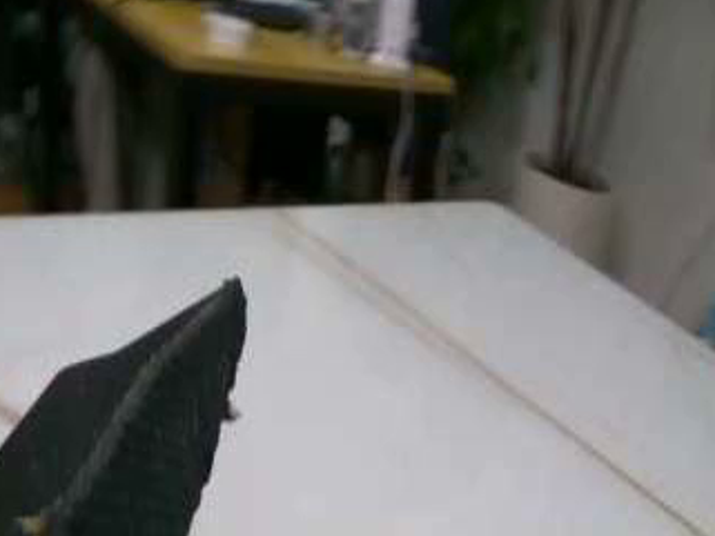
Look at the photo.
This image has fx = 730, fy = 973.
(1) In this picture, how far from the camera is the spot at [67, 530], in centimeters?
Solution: 7.8 cm
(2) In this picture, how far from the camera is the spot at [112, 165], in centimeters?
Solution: 237.5 cm
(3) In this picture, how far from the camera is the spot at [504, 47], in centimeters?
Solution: 286.2 cm
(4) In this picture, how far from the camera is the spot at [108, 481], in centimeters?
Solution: 8.4 cm
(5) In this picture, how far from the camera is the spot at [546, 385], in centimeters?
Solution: 69.0 cm
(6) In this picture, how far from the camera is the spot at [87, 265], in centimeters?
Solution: 71.5 cm
